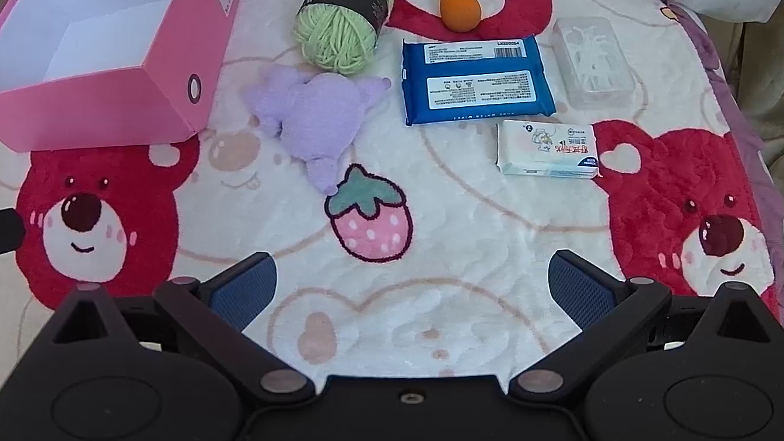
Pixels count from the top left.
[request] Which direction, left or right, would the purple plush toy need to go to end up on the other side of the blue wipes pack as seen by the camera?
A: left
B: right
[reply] B: right
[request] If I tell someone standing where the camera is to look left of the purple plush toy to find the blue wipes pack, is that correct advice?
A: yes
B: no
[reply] B: no
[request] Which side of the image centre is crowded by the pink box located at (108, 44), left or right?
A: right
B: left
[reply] B: left
